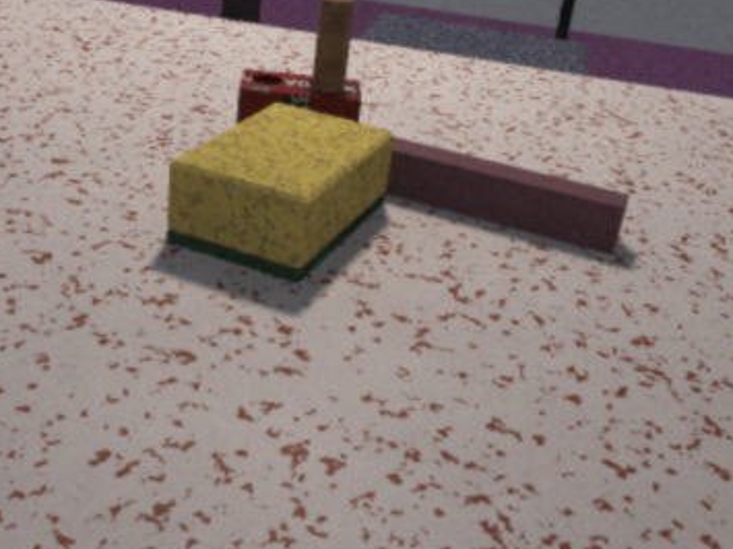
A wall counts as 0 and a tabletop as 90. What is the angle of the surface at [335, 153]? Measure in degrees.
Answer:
Approx. 90°
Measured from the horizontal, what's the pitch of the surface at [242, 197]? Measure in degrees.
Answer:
Approx. 89°
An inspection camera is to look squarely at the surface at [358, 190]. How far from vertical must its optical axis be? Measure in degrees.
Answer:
Approx. 90°
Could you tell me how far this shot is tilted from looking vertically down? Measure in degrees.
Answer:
Approx. 62°
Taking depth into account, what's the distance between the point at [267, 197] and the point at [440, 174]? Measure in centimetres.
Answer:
Approx. 12 cm
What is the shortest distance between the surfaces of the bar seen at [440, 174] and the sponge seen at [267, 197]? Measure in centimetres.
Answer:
Approx. 1 cm
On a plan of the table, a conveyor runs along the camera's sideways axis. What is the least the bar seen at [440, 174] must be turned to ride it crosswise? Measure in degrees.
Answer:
Approx. 72°
